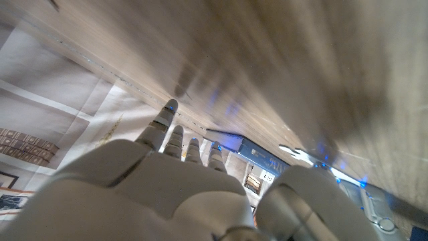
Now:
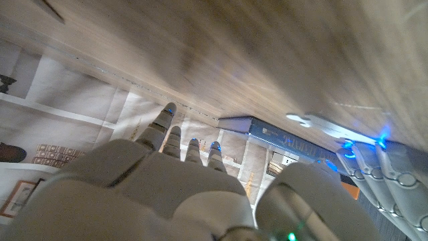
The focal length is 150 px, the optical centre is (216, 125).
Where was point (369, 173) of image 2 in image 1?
hidden
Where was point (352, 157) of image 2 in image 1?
hidden
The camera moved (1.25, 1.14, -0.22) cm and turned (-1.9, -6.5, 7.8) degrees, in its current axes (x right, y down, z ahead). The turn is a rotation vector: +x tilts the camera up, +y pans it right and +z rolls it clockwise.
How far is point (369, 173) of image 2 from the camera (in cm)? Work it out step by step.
In image 1: hidden, so can't triangulate
Depth: about 13.0 cm
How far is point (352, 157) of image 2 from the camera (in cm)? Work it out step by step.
In image 1: hidden, so can't triangulate
Depth: about 15.2 cm
